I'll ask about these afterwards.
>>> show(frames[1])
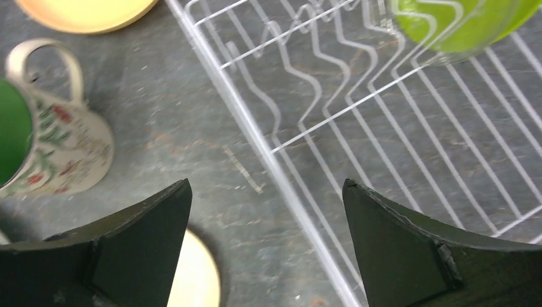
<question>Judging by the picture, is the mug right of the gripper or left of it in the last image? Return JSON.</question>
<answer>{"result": "left"}</answer>
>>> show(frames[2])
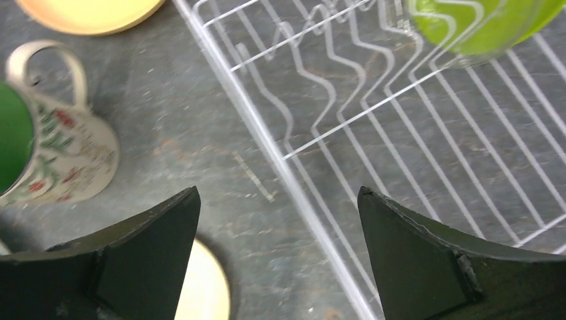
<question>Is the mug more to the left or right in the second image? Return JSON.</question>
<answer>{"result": "left"}</answer>
